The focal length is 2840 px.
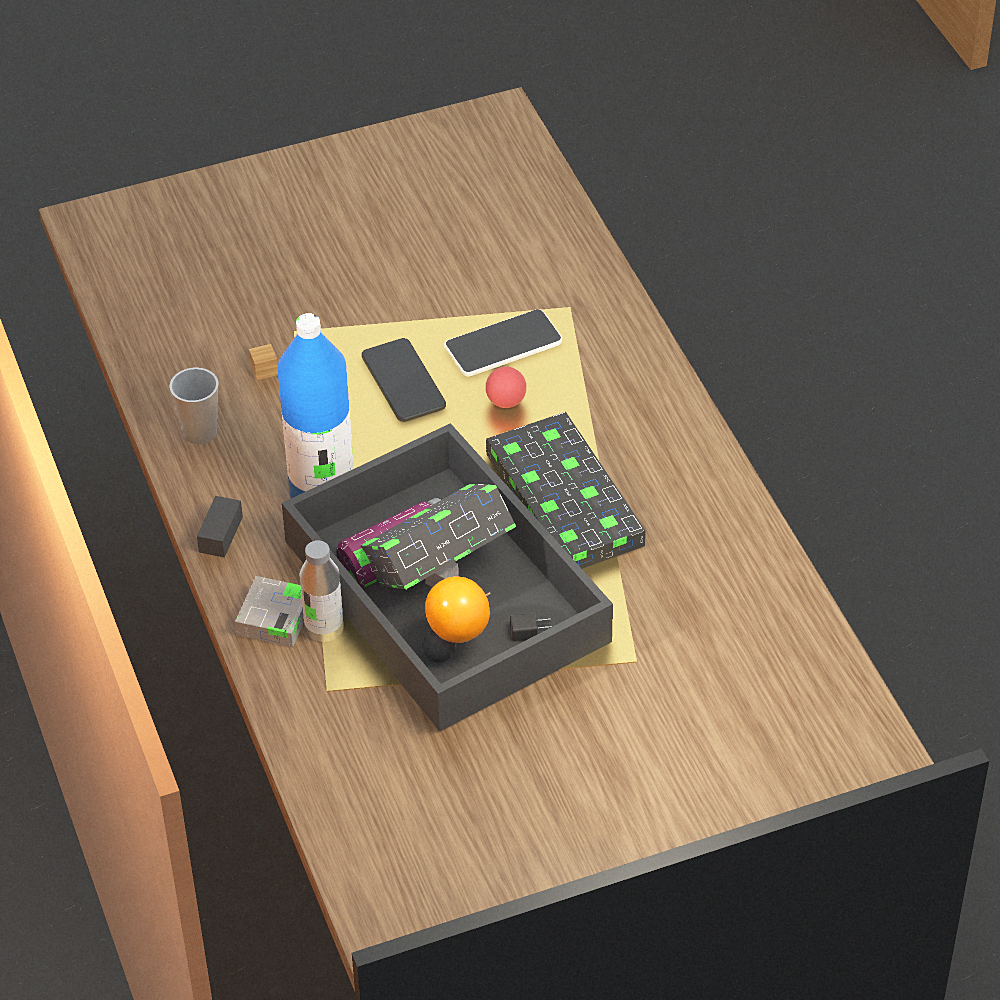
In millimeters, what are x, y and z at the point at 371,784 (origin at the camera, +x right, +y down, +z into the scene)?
(-157, 348, 3475)

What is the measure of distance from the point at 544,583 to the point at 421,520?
19.5 centimetres

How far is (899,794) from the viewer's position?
3.322 m

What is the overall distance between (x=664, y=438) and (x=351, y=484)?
1.461 ft

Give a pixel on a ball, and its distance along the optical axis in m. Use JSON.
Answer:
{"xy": [437, 647], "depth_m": 3.567}

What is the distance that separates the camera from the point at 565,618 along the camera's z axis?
364.4cm

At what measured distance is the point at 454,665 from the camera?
359.4cm

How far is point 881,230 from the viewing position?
5.091 m

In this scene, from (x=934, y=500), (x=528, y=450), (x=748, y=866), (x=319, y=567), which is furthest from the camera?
(x=934, y=500)

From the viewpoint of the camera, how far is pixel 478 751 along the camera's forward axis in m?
3.508

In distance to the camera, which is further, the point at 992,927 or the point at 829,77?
the point at 829,77

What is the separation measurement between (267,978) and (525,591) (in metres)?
0.761

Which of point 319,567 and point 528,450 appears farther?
point 528,450

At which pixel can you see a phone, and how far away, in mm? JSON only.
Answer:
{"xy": [403, 379], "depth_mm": 3933}

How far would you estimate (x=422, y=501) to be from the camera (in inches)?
149.02

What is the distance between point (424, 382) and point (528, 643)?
54.8cm

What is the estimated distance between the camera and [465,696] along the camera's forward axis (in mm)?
3509

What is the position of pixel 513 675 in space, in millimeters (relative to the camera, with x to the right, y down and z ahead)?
(17, 219, 3541)

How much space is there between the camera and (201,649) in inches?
175.20
